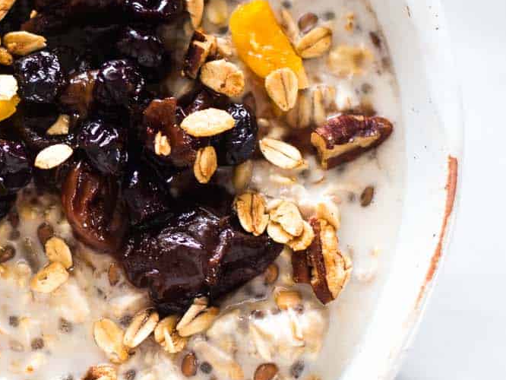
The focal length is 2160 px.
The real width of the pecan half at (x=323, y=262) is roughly 9 mm.
